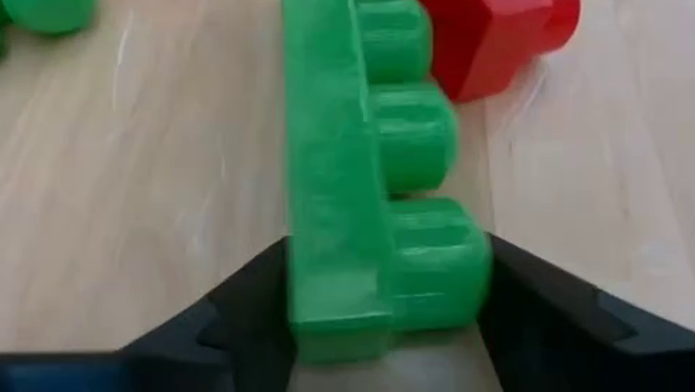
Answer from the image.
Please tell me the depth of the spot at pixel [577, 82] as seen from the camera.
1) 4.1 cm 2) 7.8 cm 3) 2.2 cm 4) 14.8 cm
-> 4)
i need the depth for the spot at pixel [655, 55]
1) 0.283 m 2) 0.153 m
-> 2)
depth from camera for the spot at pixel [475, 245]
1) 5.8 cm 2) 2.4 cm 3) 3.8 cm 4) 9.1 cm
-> 4)
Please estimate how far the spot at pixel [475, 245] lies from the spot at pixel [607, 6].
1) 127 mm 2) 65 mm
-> 1)
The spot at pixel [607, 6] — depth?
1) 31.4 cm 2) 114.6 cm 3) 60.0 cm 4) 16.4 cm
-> 4)
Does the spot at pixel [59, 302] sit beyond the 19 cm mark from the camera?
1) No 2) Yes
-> 1)
